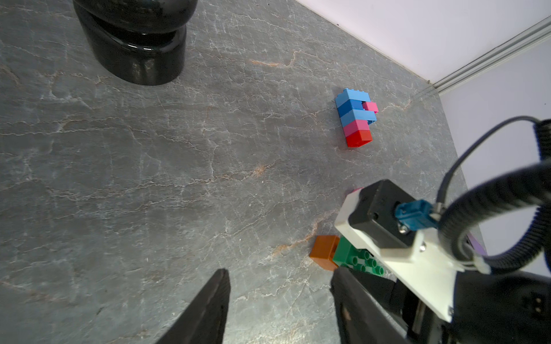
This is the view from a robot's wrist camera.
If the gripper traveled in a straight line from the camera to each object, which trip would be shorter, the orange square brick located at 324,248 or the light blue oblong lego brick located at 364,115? the orange square brick
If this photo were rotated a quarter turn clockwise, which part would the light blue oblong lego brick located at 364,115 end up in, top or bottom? bottom
